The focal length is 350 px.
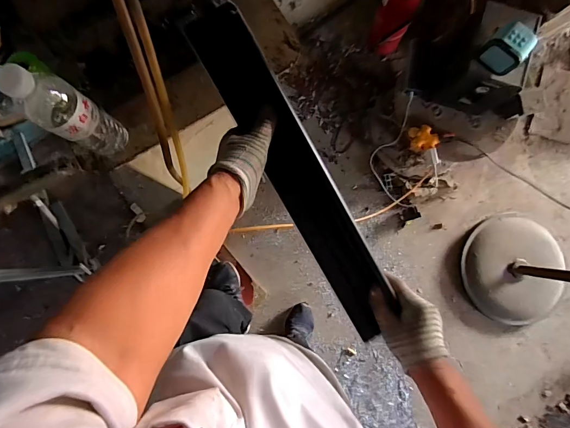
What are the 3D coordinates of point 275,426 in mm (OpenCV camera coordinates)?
(-8, 172, 291)

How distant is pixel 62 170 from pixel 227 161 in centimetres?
30.4

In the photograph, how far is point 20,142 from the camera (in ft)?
4.418

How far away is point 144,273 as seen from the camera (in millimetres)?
290

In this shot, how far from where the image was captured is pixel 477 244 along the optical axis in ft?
4.588

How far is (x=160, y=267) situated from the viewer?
30.3 cm

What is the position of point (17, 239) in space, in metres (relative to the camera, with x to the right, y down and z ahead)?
(-1.042, 0.099, 1.353)

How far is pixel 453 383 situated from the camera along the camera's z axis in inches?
18.39

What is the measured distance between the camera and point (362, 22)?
1418 millimetres

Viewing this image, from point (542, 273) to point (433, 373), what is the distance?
3.274ft

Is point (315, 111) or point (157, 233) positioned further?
point (315, 111)

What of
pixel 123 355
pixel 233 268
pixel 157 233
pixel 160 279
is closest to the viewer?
pixel 123 355

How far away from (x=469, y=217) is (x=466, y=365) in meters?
0.624

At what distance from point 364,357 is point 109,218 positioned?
3.719 ft

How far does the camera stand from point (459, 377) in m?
0.484

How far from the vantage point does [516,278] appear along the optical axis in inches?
53.79

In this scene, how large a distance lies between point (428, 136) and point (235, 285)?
82.5 cm

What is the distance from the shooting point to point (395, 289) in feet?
1.700

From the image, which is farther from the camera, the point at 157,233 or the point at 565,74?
the point at 565,74

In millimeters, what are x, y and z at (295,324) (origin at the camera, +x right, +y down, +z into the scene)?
(38, 414, 1340)

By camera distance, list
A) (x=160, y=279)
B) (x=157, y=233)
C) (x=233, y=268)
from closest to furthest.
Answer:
(x=160, y=279) < (x=157, y=233) < (x=233, y=268)

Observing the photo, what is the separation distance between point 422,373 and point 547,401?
1341 mm

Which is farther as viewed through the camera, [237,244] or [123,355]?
[237,244]
